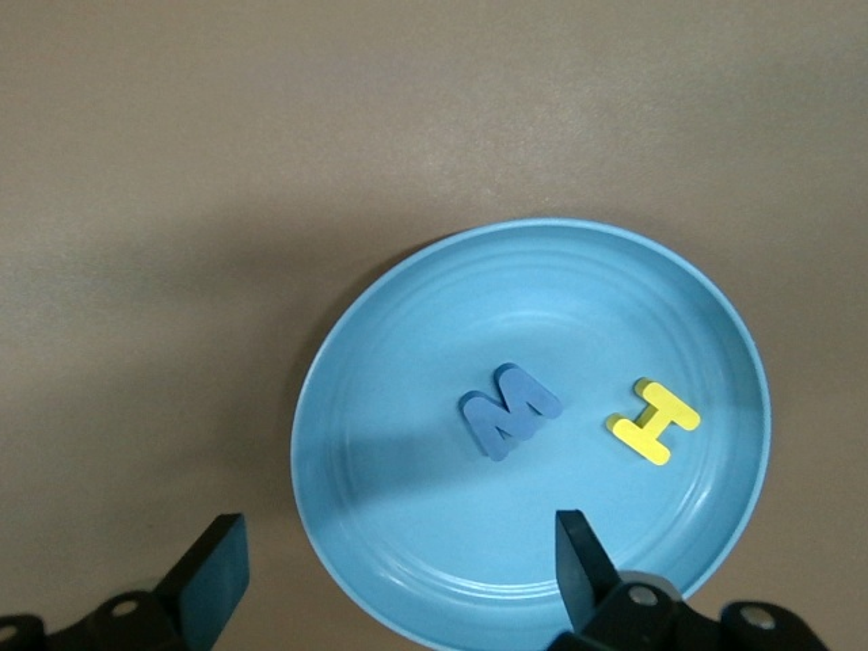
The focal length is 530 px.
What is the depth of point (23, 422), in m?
0.23
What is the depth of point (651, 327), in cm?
22.3
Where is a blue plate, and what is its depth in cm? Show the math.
Position in the image: (305, 436)
Edges: (300, 514), (756, 349)
Apparent span = sqrt((756 - 300)**2 + (514 - 349)**2) = 485 px
Actual span ~ 19.5 cm
Distance = focal length * actual span / apparent span = 530 * 19.5 / 485 = 21.3 cm
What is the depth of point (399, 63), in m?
0.20
